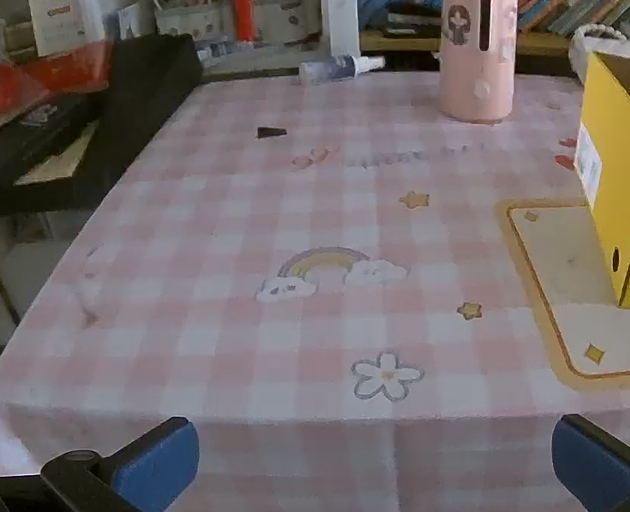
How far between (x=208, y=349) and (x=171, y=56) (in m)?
0.53

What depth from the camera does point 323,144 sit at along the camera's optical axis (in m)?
0.57

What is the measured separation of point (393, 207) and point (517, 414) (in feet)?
0.73

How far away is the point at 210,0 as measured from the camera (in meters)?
0.87

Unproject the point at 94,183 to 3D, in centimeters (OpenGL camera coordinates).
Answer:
(-23.4, 7.7, -55.8)

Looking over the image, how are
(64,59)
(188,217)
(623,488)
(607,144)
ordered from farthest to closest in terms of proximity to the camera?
(64,59), (188,217), (607,144), (623,488)

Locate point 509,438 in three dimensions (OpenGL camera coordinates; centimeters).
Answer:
(10.5, -9.9, -28.2)

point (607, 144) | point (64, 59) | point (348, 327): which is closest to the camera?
point (348, 327)

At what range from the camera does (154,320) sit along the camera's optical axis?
36.8 cm

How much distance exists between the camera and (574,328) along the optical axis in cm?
32.4

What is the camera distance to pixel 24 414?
316 mm

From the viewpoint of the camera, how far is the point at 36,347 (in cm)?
35.5

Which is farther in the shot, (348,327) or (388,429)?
(348,327)

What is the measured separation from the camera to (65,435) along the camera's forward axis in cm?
31.7

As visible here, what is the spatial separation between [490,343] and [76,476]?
279 millimetres

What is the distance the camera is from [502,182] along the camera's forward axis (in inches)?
18.86

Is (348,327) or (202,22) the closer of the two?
(348,327)

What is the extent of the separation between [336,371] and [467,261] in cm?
13.5

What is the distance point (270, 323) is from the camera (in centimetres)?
35.5

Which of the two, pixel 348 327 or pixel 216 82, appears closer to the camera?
pixel 348 327

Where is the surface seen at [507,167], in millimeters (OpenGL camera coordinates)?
(178, 85, -500)

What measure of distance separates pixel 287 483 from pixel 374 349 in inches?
3.72

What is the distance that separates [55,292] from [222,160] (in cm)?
22.5
